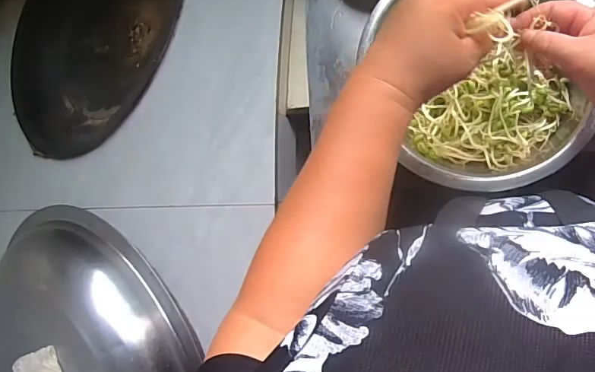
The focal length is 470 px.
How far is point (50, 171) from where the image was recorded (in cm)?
73.5

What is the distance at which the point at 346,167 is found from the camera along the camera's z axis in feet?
0.994

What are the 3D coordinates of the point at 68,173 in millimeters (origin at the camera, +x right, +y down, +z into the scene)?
(-389, -26, 714)

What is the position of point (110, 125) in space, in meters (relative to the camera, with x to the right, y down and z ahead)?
(-0.292, -0.093, 0.672)

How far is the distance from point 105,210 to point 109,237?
0.045 meters

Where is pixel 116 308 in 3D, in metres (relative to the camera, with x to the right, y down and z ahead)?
(-0.283, 0.171, 0.655)

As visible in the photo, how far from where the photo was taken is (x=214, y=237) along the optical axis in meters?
0.611

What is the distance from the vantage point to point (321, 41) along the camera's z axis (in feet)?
1.939

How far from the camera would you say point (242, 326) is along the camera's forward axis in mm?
274

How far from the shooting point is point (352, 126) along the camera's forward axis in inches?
12.06

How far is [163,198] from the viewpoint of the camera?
635 millimetres

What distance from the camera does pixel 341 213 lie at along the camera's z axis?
299 millimetres

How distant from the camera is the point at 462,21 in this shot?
0.297 m
